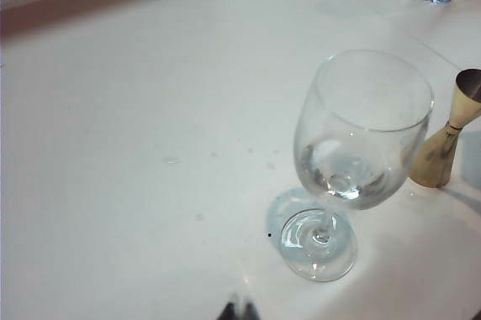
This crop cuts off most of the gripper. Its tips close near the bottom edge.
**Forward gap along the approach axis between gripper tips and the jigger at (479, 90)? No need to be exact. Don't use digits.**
Twenty-seven centimetres.

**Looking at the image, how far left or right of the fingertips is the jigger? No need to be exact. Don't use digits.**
Right nineteen centimetres.

